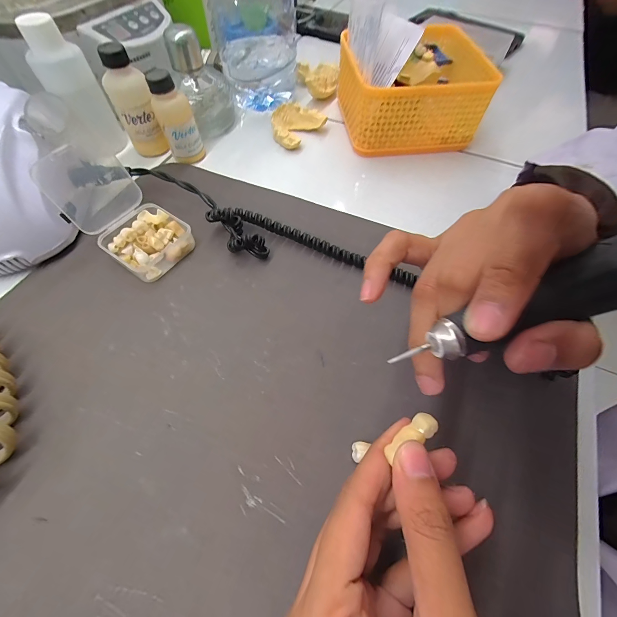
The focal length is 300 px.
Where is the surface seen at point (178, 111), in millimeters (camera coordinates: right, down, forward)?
(-118, -179, 275)

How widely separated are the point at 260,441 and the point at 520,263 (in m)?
0.15

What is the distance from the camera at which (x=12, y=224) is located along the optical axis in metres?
0.21

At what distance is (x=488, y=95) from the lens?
27.4 cm

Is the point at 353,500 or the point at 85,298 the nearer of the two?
the point at 353,500

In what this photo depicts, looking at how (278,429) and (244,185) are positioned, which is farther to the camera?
(244,185)

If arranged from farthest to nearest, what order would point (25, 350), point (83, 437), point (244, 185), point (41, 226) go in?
point (244, 185) > point (41, 226) > point (25, 350) > point (83, 437)

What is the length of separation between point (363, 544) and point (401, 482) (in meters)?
0.03

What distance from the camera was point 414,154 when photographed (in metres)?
0.32

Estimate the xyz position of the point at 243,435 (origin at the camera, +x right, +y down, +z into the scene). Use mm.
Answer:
(-38, 73, 174)

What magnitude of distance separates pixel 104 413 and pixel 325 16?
613 mm

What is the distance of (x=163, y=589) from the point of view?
0.470 ft

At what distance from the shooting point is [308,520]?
0.499ft

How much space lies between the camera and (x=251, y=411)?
183 mm

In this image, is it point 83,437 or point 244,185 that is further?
point 244,185

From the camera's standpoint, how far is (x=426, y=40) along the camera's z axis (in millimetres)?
340

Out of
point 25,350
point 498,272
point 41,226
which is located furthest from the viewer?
point 41,226

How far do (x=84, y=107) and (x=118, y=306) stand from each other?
20.8cm

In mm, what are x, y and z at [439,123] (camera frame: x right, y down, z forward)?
(127, -179, 292)

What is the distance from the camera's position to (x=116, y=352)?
19.8 centimetres

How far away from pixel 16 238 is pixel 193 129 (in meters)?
0.17

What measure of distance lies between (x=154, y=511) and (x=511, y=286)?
0.19m

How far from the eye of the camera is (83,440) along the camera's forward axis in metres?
0.17
